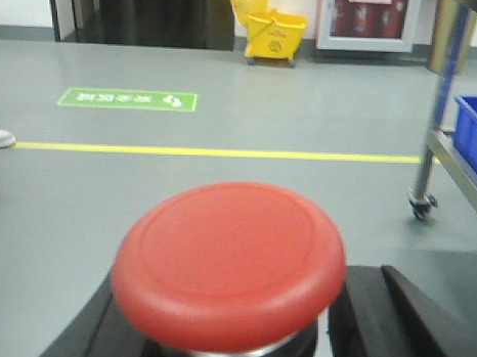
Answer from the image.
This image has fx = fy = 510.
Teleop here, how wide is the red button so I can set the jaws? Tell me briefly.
From the image, the width of the red button is estimated at 3.8 cm.

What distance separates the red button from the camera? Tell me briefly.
The red button appears at a camera distance of 8.1 cm.

